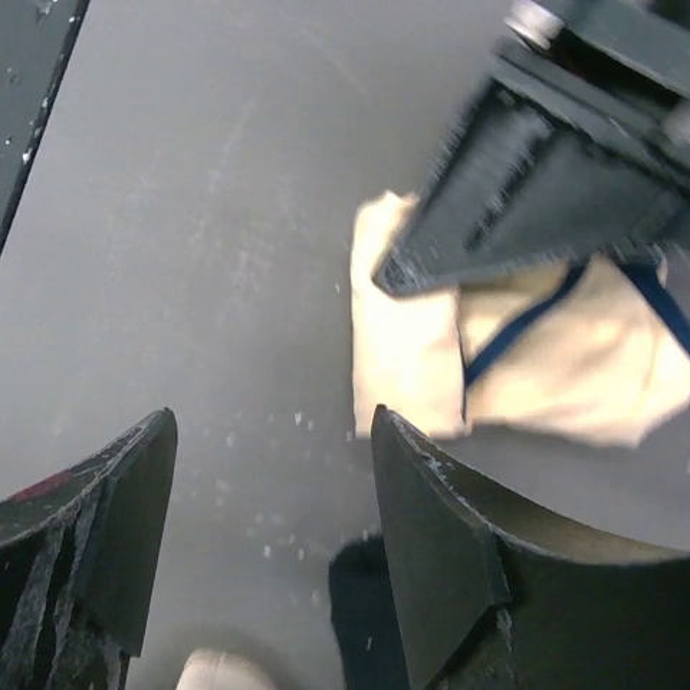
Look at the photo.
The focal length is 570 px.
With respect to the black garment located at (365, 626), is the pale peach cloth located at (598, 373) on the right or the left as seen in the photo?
Right.
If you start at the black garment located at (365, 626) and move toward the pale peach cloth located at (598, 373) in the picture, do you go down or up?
Up.
